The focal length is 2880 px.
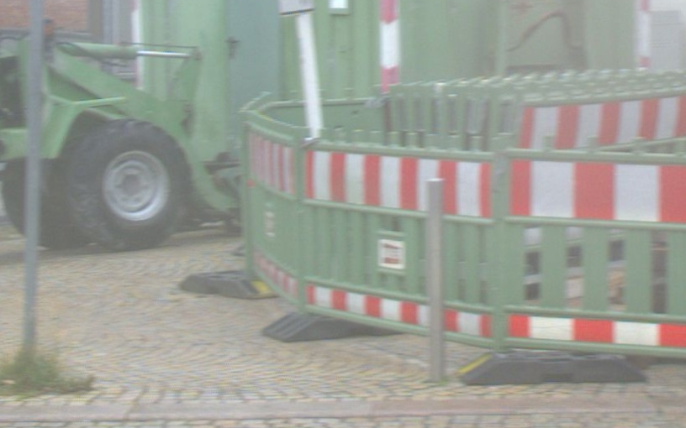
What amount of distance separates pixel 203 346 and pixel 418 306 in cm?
159

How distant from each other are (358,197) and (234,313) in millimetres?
2233

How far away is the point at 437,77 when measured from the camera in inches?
804

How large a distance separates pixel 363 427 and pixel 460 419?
44cm

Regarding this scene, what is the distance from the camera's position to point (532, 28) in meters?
20.5

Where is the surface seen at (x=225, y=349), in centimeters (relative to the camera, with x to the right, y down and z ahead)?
(-61, 70, 1501)

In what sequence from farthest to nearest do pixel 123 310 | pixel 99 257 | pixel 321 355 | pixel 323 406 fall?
pixel 99 257, pixel 123 310, pixel 321 355, pixel 323 406

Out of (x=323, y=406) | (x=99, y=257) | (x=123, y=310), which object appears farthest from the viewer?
(x=99, y=257)

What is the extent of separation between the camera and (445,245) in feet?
45.2

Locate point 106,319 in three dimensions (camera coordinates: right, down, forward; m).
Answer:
(-1.36, 0.61, 16.57)

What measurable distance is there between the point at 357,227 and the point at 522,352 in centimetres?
191

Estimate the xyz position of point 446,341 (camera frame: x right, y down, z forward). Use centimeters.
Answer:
(49, 60, 1364)

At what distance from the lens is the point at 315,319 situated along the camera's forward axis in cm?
1634

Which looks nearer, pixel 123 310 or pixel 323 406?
pixel 323 406

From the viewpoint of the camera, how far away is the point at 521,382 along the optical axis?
1301cm

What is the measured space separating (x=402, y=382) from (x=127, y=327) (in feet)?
9.39

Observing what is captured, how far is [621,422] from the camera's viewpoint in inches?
491

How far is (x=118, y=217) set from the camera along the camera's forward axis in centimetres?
2075

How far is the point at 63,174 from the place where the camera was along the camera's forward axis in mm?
20910

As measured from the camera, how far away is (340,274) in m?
15.0

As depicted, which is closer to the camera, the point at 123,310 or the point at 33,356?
the point at 33,356

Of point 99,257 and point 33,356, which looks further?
point 99,257

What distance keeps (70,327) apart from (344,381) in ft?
10.2
